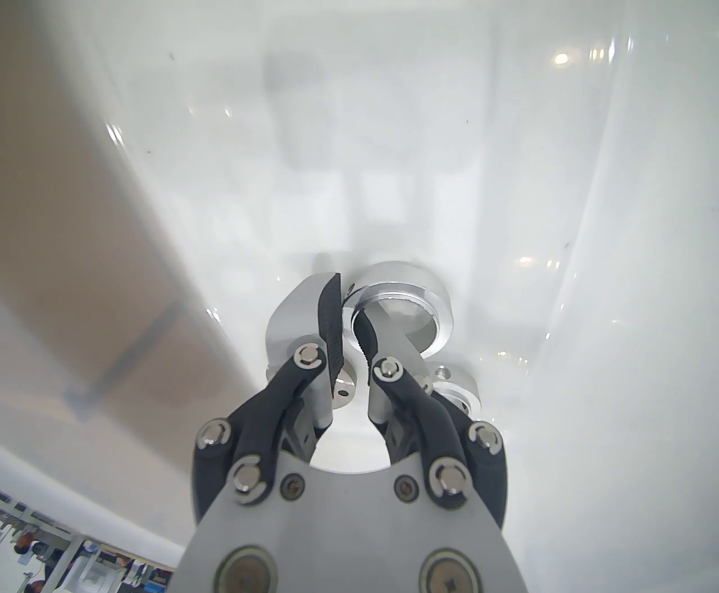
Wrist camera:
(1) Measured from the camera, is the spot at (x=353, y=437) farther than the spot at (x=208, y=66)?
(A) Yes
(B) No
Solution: (A)
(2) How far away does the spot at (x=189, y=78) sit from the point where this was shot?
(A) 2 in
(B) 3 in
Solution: (B)
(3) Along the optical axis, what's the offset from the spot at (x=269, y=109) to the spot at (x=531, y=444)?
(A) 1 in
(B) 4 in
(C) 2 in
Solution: (B)
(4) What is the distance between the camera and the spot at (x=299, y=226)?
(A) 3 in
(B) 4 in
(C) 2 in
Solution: (B)
